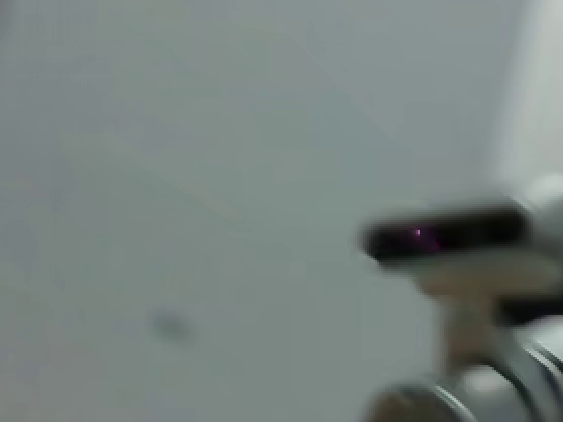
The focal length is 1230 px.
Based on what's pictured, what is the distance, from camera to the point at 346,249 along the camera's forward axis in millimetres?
916

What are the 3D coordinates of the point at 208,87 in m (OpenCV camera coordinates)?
(-0.054, -0.093, 0.924)

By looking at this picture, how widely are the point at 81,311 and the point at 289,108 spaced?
21.9cm

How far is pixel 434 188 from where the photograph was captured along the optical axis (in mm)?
918

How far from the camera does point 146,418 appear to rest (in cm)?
91.4

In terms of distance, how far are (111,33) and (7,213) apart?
0.16 metres

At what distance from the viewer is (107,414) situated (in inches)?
36.00

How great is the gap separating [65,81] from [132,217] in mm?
116

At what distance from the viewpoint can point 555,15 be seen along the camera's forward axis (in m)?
2.71

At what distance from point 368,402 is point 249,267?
132 millimetres

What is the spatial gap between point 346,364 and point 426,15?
0.859 ft

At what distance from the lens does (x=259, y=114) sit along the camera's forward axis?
922 millimetres

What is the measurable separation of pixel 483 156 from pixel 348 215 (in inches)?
4.11

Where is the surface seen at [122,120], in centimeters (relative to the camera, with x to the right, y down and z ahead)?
(-12.0, -6.9, 92.5)

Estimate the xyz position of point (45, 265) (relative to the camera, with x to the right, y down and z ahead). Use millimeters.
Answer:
(-179, 41, 921)

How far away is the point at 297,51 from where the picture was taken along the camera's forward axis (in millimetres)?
923

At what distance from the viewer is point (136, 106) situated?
3.035 ft

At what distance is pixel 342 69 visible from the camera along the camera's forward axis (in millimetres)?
922
